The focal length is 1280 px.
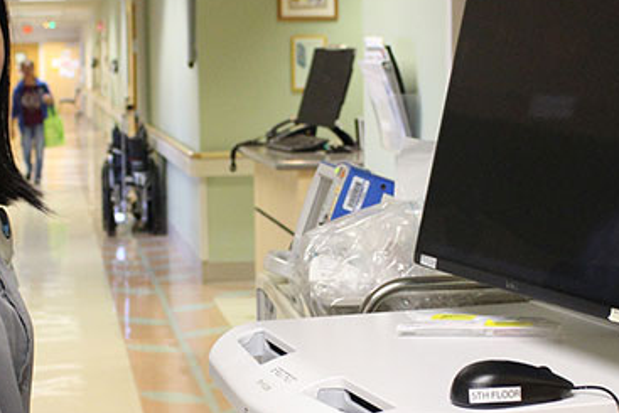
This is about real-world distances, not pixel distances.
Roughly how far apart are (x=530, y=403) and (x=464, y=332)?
1.14ft

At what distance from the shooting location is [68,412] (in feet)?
18.3

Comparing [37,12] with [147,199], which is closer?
[147,199]

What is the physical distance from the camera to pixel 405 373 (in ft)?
4.59

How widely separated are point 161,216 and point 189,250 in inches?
60.0

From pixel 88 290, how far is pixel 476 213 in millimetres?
7074

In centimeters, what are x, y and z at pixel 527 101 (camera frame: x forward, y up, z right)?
(163, 13, 27)

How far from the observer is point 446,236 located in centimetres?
176

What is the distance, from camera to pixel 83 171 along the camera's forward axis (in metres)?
18.6

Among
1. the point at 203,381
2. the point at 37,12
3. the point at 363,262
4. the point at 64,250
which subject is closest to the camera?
the point at 363,262

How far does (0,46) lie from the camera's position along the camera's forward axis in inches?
60.2

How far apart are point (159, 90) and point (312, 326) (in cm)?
1041

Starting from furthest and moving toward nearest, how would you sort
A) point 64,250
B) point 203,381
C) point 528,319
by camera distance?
point 64,250 > point 203,381 > point 528,319

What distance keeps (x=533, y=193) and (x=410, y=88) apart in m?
2.15

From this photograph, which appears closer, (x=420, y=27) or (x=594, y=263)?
(x=594, y=263)

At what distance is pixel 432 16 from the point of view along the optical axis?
351cm

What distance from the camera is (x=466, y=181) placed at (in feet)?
5.70

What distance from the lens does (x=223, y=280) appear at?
29.5ft

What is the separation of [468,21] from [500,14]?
0.09 meters

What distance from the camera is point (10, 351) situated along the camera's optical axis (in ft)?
4.88

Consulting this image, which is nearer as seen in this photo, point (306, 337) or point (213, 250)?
point (306, 337)

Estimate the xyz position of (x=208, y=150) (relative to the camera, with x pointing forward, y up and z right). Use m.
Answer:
(9.03, 0.39, -0.72)

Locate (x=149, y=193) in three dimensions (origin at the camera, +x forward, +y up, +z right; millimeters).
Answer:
(11366, 119, -1429)
